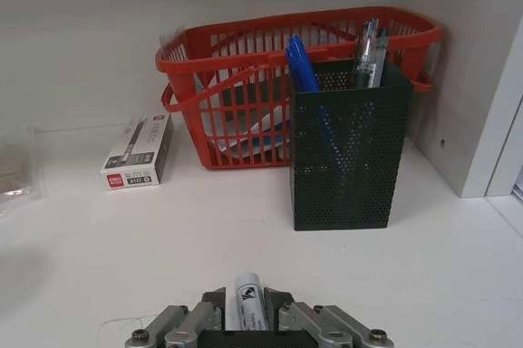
Query: To pick up the black pen holder @ (348,131), how wide is it across? Answer in a sentence.
Result: A grasp on the black pen holder @ (348,131) requires a jaw opening of about 7.3 centimetres.
Query: How far back from the lens is the black pen holder @ (348,131)? Answer in a sentence.
Result: The camera sees the black pen holder @ (348,131) at a depth of 22.9 centimetres.
Query: real length of the black pen holder @ (348,131)? Answer in a sentence.
Result: In real life, the black pen holder @ (348,131) is about 12.8 centimetres long.
Query: Estimate the real-world distance between the red basket @ (226,70) and the black pen holder @ (348,131). Answer in a sentence.
Result: In the real scene, the red basket @ (226,70) and the black pen holder @ (348,131) are separated by 12.4 centimetres, point to point.
